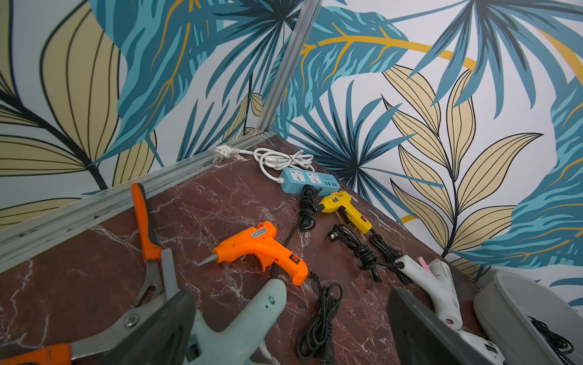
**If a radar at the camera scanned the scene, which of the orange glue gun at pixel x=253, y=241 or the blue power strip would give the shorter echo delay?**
the orange glue gun

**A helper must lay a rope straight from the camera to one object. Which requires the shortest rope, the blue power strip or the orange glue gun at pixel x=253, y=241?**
the orange glue gun

